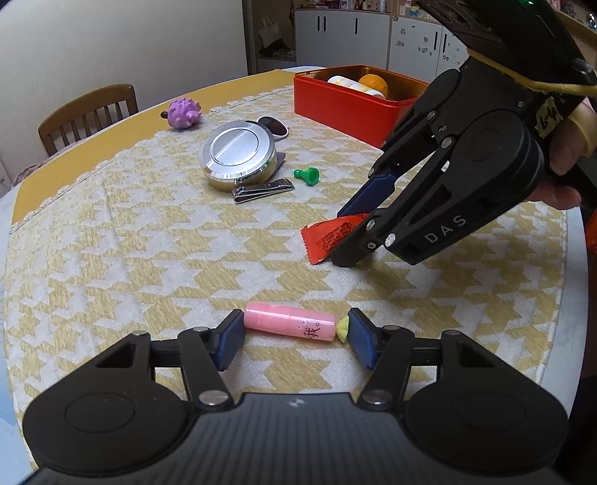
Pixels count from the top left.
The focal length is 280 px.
Subtracting the depth of the spot at pixel column 187, row 362 from that of the red metal tin at column 351, row 106 gives 237 mm.
A string stretched from the yellow-and-white houndstooth cloth at column 149, row 239 to the red metal tin at column 351, row 106 would measure 274 mm.
Seen from the camera, the spot at pixel column 90, row 215 lies at a depth of 244 mm.
Between the spot at pixel column 283, row 14 and the yellow-and-white houndstooth cloth at column 149, row 239, the one more in the foreground is the yellow-and-white houndstooth cloth at column 149, row 239.
Of the spot at pixel column 443, row 184 and the spot at pixel column 376, row 216, the camera is farther from the spot at pixel column 376, row 216.
Of the two, the spot at pixel column 419, row 291 and the spot at pixel column 375, row 335, the farther is the spot at pixel column 419, row 291.
